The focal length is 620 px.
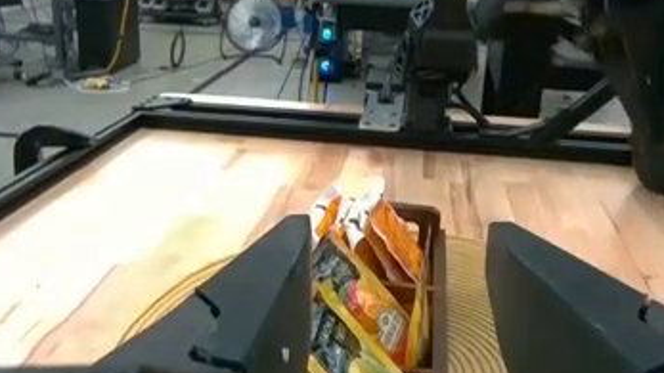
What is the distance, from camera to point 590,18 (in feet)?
1.115

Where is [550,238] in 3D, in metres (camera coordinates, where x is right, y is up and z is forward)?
(0.196, -0.046, 0.556)

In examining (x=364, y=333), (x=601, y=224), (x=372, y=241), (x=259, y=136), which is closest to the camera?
(x=364, y=333)

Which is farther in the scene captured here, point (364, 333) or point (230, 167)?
point (230, 167)

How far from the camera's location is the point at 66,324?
425mm

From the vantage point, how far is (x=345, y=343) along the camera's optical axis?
0.310m

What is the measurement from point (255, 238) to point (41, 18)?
4.109 meters

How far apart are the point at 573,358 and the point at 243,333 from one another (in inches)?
1.57

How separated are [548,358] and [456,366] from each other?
332 millimetres

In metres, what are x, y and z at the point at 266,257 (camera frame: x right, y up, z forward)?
(-0.009, -0.010, 0.089)

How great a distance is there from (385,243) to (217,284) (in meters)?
0.333

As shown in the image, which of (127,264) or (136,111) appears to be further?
(136,111)

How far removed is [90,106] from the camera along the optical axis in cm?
330.2

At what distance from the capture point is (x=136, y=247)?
1.688 ft

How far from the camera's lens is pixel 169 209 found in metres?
0.581

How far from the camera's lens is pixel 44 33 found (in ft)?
12.535

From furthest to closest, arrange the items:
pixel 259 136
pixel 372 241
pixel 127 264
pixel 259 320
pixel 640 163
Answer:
pixel 259 136 > pixel 640 163 > pixel 127 264 > pixel 372 241 > pixel 259 320

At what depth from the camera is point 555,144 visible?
0.737 m

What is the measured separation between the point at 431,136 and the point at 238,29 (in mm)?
3701

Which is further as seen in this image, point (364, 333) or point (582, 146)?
point (582, 146)

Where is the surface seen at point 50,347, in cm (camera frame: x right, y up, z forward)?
(-17.8, -10.1, 40.6)

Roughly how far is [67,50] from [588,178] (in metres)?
3.694

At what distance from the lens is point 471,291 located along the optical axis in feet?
1.557
